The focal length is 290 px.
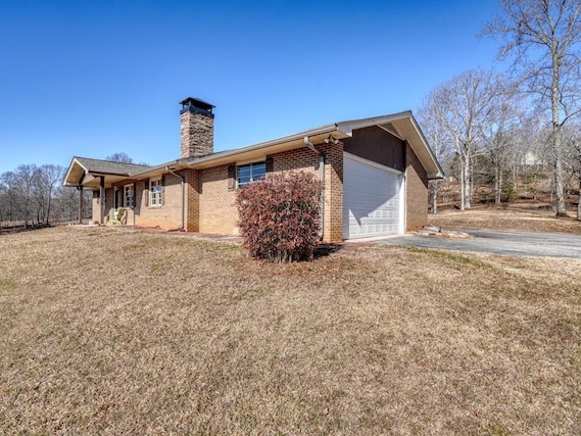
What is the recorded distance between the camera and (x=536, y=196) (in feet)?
109

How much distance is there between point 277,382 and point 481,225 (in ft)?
61.0

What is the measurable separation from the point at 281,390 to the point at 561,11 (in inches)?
1010

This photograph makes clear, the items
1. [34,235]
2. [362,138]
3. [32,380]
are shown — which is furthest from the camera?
[34,235]

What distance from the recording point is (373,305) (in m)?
4.05

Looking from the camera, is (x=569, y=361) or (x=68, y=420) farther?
(x=569, y=361)

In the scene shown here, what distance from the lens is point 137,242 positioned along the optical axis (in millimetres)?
8601

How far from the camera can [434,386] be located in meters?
2.66

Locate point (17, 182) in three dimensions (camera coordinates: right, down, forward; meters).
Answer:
(-34.43, -4.53, 34.52)

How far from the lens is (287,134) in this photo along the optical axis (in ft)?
25.7

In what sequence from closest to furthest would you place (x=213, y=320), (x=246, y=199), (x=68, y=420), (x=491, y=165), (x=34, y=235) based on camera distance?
(x=68, y=420) < (x=213, y=320) < (x=246, y=199) < (x=34, y=235) < (x=491, y=165)

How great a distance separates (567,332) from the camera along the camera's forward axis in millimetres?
3497

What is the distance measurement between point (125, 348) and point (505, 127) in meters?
33.5

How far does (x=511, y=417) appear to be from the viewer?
2361 mm

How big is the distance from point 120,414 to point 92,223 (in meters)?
20.0

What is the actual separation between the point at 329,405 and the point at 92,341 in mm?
2913

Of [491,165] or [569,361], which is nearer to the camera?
[569,361]

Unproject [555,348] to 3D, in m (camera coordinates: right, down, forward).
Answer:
(2.85, 1.41, 3.22)

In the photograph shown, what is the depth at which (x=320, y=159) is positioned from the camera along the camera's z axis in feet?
25.8

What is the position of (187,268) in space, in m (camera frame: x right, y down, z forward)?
(-2.14, 1.03, 5.81)

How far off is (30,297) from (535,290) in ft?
27.2

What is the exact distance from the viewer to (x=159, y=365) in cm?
292
